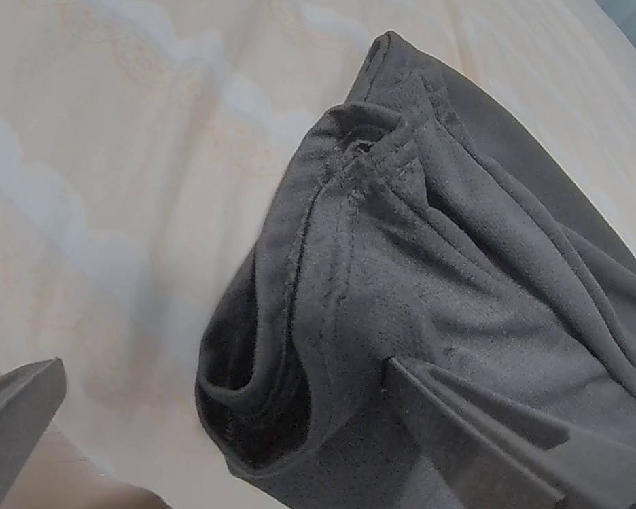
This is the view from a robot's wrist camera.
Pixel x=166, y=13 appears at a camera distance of 0.111 m.
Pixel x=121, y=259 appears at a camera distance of 0.085 m.
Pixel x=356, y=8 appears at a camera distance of 0.170 m.
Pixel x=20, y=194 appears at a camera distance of 0.074 m.
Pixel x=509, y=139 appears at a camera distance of 0.175 m.
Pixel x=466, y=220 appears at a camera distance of 0.138 m.
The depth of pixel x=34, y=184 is 0.076 m.
